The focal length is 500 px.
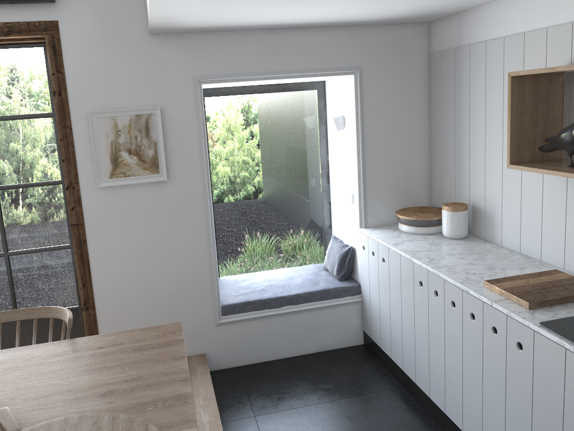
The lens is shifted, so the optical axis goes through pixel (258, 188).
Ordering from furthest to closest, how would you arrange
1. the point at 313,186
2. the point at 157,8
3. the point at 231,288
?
the point at 313,186
the point at 231,288
the point at 157,8

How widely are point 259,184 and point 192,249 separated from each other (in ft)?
2.95

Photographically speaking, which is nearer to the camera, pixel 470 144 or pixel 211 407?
pixel 211 407

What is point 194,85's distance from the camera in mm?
3160

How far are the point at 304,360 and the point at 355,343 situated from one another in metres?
0.43

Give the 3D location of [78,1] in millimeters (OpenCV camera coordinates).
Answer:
(-1077, -1112, 2950)

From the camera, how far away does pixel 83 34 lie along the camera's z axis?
298cm

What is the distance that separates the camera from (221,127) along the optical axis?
384cm

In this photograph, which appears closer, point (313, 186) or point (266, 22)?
point (266, 22)

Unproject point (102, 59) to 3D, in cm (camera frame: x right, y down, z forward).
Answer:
(-96, -79, 303)

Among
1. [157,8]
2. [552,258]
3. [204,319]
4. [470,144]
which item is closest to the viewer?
[157,8]

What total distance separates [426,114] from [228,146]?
149 cm

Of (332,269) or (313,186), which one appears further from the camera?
(313,186)

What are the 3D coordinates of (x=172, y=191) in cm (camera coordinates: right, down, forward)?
(-56, 1, 323)

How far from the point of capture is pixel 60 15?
116 inches

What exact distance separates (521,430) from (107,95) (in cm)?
277

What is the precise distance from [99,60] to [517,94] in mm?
2321

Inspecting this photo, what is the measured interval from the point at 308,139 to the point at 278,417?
2068mm

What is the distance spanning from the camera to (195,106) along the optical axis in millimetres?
3185

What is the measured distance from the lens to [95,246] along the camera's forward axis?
318cm

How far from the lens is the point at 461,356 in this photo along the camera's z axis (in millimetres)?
2443

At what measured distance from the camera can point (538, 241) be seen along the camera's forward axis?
263 centimetres

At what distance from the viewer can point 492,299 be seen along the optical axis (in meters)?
2.19
